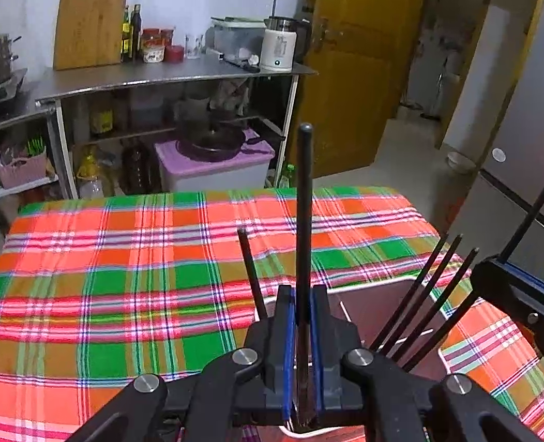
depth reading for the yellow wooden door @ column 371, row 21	142 centimetres
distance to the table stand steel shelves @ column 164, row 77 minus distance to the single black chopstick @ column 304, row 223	95 centimetres
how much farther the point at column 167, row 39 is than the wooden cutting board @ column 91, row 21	26 centimetres
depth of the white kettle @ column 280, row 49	119 centimetres
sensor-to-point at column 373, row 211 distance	57 centimetres
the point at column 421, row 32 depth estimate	281 centimetres
